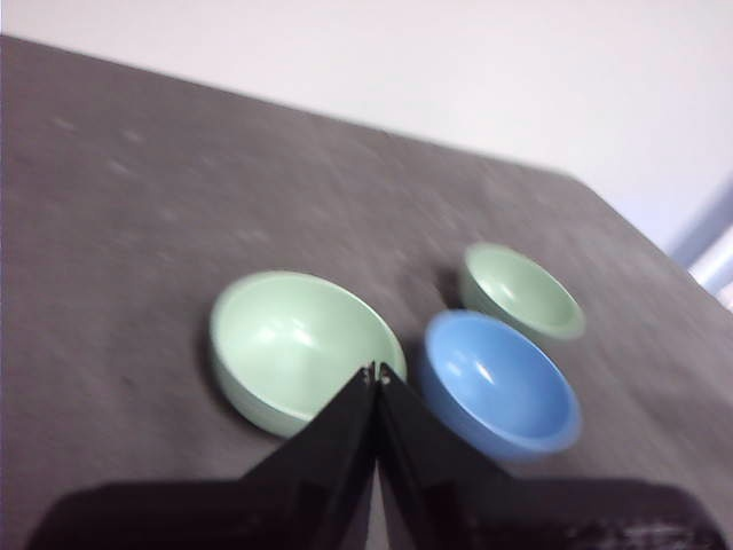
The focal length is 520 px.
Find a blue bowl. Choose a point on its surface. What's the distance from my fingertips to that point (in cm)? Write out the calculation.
Where the fingertips would meet: at (374, 380), depth ≈ 13.3 cm
Blue bowl: at (501, 384), depth ≈ 48.5 cm
Ahead = object depth − fingertip depth = 48.5 − 13.3 = 35.2 cm
Right of the fingertips ≈ 11.8 cm
Down from the fingertips ≈ 7.5 cm
Distance = √(ahead² + right² + down²) = √(35.2² + 11.8² + 7.5²) = 37.9 cm
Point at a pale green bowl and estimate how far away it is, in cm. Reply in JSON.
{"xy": [299, 346], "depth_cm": 42.1}
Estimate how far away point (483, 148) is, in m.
1.05
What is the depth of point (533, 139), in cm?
107.9
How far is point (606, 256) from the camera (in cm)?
92.4
